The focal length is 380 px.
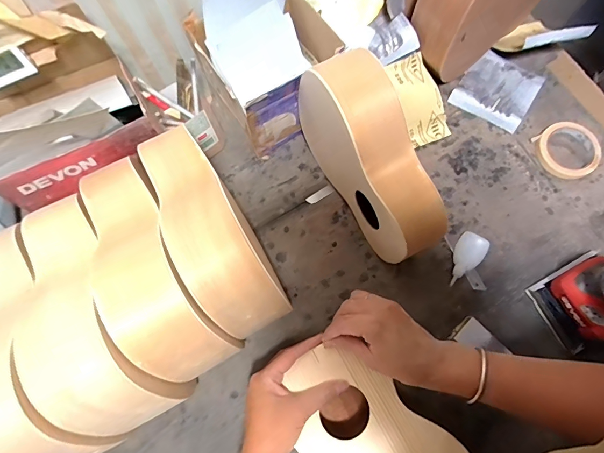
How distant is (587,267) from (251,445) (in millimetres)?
482

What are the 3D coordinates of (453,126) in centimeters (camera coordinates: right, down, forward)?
(25.9, -17.1, 61.8)

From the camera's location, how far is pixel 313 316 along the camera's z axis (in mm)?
533

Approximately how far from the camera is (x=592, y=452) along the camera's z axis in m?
0.25

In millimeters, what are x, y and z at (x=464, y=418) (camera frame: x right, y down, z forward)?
(220, 259, 488)

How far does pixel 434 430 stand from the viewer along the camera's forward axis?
0.43 metres

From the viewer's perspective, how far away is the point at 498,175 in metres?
0.58

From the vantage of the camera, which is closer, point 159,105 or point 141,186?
point 141,186

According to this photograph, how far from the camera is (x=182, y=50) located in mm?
562

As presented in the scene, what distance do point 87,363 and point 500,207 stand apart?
0.57 meters

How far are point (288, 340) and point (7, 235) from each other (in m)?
0.34

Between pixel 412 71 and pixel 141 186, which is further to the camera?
pixel 412 71

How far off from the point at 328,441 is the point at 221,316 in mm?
195

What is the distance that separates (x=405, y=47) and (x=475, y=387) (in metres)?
0.47

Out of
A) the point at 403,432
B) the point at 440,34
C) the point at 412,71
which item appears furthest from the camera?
the point at 412,71

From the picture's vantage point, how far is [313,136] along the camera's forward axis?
0.56 meters

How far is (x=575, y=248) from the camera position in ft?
1.76

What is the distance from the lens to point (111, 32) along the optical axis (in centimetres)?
50.8

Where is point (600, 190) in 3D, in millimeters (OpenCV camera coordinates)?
(485, -58, 567)

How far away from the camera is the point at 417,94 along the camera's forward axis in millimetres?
582

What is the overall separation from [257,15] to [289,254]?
1.141ft

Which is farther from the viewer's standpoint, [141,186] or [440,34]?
[440,34]

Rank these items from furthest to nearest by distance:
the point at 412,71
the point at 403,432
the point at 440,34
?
1. the point at 412,71
2. the point at 440,34
3. the point at 403,432
